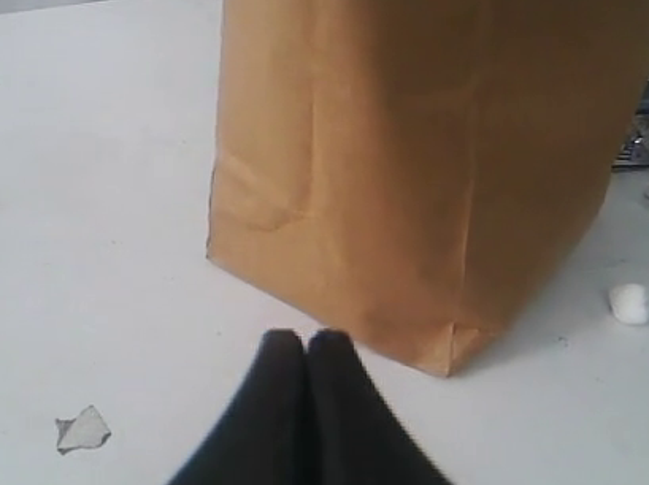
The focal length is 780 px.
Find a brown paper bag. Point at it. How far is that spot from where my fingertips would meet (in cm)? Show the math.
Where the fingertips would meet: pixel (307, 386), depth: about 12.0 cm
Brown paper bag: pixel (451, 0), depth: about 28.2 cm
Forward = object depth - fingertip depth = 28.2 - 12.0 = 16.2 cm
Right of the fingertips: about 5.4 cm
Down from the fingertips: about -9.6 cm
Straight-line distance = sqrt(forward^2 + right^2 + down^2) = sqrt(16.2^2 + 5.4^2 + (-9.6)^2) = 19.6 cm
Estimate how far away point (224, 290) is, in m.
0.398
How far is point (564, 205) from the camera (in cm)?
36.7
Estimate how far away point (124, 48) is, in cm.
65.1
